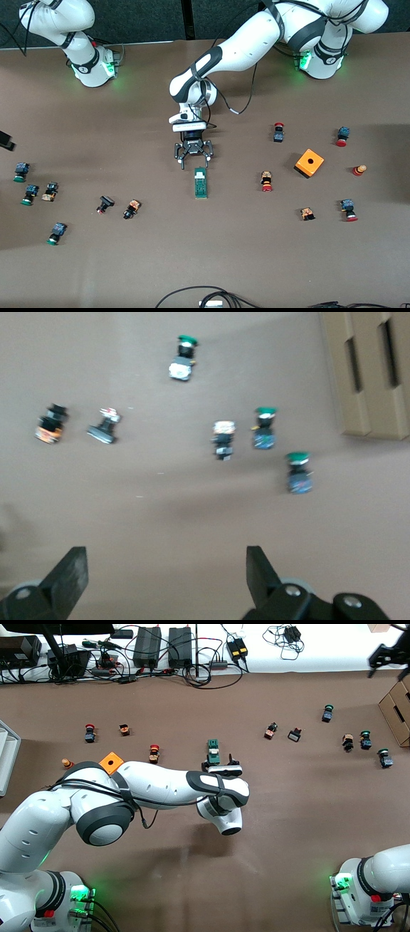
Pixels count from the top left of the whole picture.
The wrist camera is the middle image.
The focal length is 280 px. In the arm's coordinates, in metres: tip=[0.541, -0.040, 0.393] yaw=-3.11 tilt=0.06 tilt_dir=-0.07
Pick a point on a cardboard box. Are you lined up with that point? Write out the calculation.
Cardboard box: at (372, 361)
Going straight down, the gripper lands at: (188, 463)
Offset right in the image ~ 0.280 m
Offset up in the image ~ 0.167 m
Image right, in the arm's axes = (cos(yaw), sin(yaw)) = (cos(-3.11), sin(-3.11)) = (-1.000, -0.032)
Image up, in the arm's axes = (-sin(yaw), cos(yaw)) = (0.032, -1.000)
Move = offset right * image right + offset up * image up = 0.280 * (-1.000, -0.032) + 0.167 * (0.032, -1.000) = (-0.275, -0.176) m
New position = tip + move = (0.541, -0.040) + (-0.275, -0.176) = (0.266, -0.216) m
Length of the move = sqrt((-0.275)**2 + (-0.176)**2) = 0.326 m
Lined up (within 0.02 m)? 0.326 >= 0.02, so no
